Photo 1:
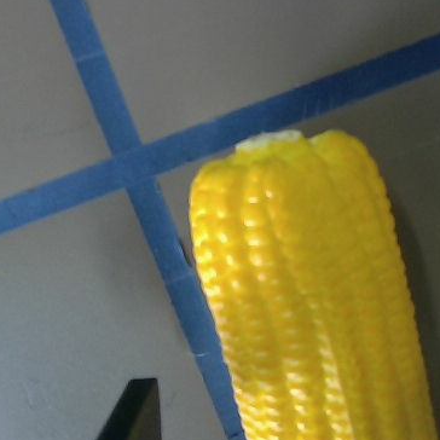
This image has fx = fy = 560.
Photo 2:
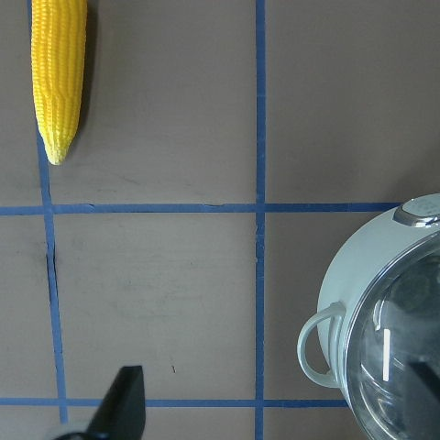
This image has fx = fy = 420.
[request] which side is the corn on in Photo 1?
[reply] Right.
